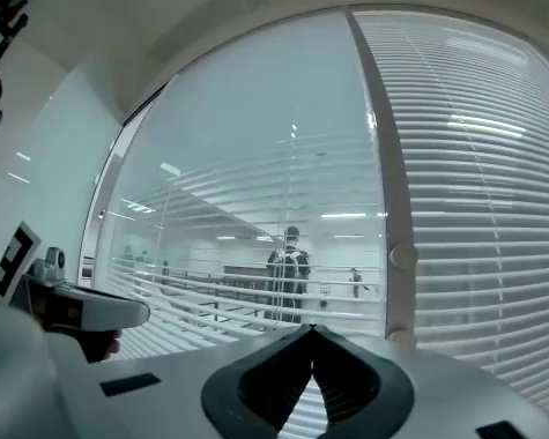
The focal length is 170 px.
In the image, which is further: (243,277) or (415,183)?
(243,277)

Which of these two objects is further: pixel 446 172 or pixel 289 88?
pixel 289 88

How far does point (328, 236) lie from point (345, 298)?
8.9 cm

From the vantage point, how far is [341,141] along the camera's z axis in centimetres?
27.3

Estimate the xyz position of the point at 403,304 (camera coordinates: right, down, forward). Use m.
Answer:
(0.142, 0.095, 0.146)

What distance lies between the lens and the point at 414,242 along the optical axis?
6.46 inches

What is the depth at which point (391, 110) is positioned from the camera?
9.08 inches

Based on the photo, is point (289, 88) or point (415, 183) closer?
point (415, 183)

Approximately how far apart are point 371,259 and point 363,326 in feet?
0.29

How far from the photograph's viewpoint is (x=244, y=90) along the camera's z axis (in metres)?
0.46

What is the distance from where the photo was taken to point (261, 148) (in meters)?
0.34

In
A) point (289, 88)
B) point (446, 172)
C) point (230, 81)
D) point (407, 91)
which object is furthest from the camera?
point (230, 81)

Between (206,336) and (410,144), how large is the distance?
457mm

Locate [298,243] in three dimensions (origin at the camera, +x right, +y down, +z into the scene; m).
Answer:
(0.035, 0.035, 0.253)

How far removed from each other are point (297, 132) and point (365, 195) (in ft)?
0.59

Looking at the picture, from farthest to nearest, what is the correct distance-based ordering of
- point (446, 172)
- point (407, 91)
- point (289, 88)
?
1. point (289, 88)
2. point (407, 91)
3. point (446, 172)

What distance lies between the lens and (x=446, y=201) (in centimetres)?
15.9

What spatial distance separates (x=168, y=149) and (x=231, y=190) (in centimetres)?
36.9

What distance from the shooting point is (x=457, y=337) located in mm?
104

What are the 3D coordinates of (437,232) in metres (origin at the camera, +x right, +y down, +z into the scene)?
(0.195, 0.012, 0.154)

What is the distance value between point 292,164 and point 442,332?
0.33 meters

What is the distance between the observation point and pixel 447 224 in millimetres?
152

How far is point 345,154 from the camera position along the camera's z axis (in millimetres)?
265
